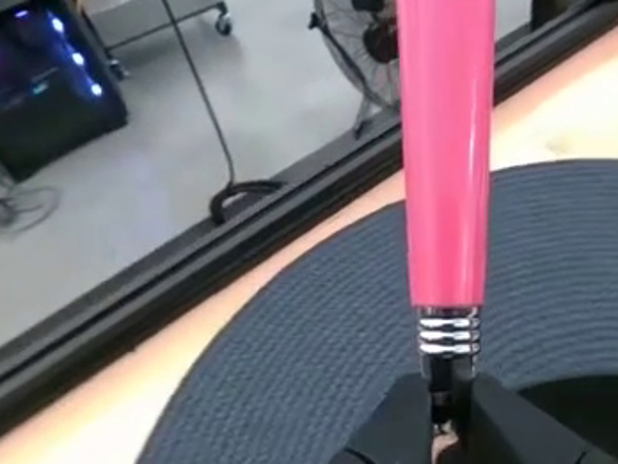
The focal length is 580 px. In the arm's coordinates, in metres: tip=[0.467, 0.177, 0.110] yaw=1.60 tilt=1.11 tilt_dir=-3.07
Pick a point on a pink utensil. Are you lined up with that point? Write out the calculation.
Pink utensil: pixel (450, 128)
Going straight down, the gripper lands at: (443, 394)
Offset right in the image ≈ 0.004 m
Offset up in the image ≈ 0.019 m
Image right, in the arm's axes = (cos(yaw), sin(yaw)) = (cos(1.60), sin(1.60)) = (-0.029, 1.000)
Image up, in the arm's axes = (-sin(yaw), cos(yaw)) = (-1.000, -0.029)
Move = offset right × image right + offset up × image up = 0.004 × (-0.029, 1.000) + 0.019 × (-1.000, -0.029) = (-0.019, 0.003) m
Goal = tip + move = (0.467, 0.177) + (-0.019, 0.003) = (0.448, 0.180) m
Distance to move = √((-0.019)² + 0.003²) = 0.019 m
Lined up (within 0.02 m)? 0.019 < 0.02, so yes
